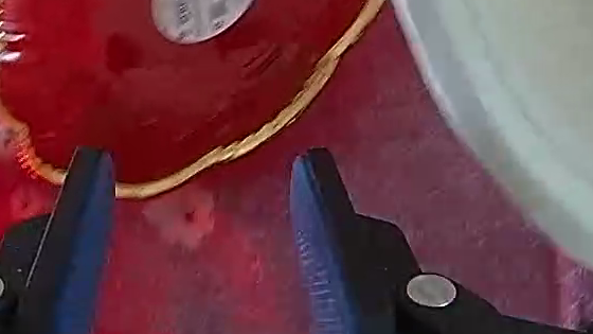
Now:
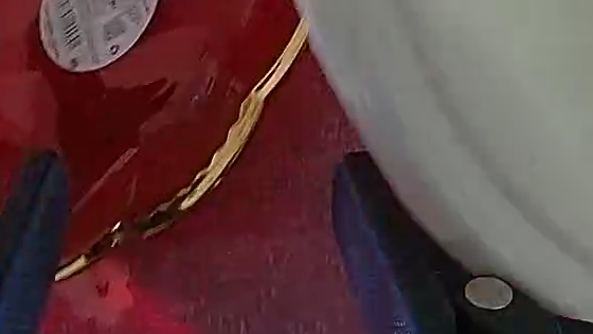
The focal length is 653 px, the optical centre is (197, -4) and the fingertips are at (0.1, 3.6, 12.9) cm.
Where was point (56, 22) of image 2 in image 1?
[170, 2]
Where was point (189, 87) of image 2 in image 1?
[275, 56]
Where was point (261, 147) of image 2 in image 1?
[328, 102]
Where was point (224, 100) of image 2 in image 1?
[302, 65]
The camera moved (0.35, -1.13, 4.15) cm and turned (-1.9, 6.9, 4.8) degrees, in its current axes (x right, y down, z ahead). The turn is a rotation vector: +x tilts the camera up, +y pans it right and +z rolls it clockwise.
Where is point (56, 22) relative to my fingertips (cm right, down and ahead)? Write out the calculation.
Match in image 1: (170, 2)
Lens distortion: small
With the camera's turn undone = (170, 2) rotated by (1.9, -6.9, -4.8) degrees = (90, -14)
Parallax in y = -14 - 22 = -36 px
Pixels from centre = -14 - (-4) = -10 px
Depth = (focal length * move down - pixels from centre * move ahead) / parallax = (653 * (-1.13) - (-10) * 4.15) / (-36) = (-737.89 - (-41.5)) / (-36) = -696.39 / (-36) = 19.3 cm
Right of the camera = (x - centre x) * depth / focal length = (56 - 197) * 19.3 / 653 = -4.2 cm
Down from the camera = (y - centre y) * depth / focal length = (22 - (-4)) * 19.3 / 653 = 0.8 cm
From the fingertips = (right, down, depth) - fingertips = (-4.2, 0.8, 19.3) - (0.1, 3.6, 12.9) = (-4.3, -2.8, 6.4) cm
Would the fingertips close on that exact spot? no
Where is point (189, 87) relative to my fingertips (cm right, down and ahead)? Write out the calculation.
Match in image 1: (275, 56)
Lens distortion: small
With the camera's turn undone = (275, 56) rotated by (1.9, -6.9, -4.8) degrees = (200, 30)
Parallax in y = 30 - 87 = -57 px
Pixels from centre = 30 - (-4) = 34 px
Depth = (focal length * move down - pixels from centre * move ahead) / parallax = (653 * (-1.13) - 34 * 4.15) / (-57) = (-737.89 - 141.1) / (-57) = -878.99 / (-57) = 15.4 cm
Right of the camera = (x - centre x) * depth / focal length = (189 - 197) * 15.4 / 653 = -0.2 cm
Down from the camera = (y - centre y) * depth / focal length = (87 - (-4)) * 15.4 / 653 = 2.1 cm
From the fingertips = (right, down, depth) - fingertips = (-0.2, 2.1, 15.4) - (0.1, 3.6, 12.9) = (-0.3, -1.5, 2.5) cm
Would the fingertips close on that exact spot? no
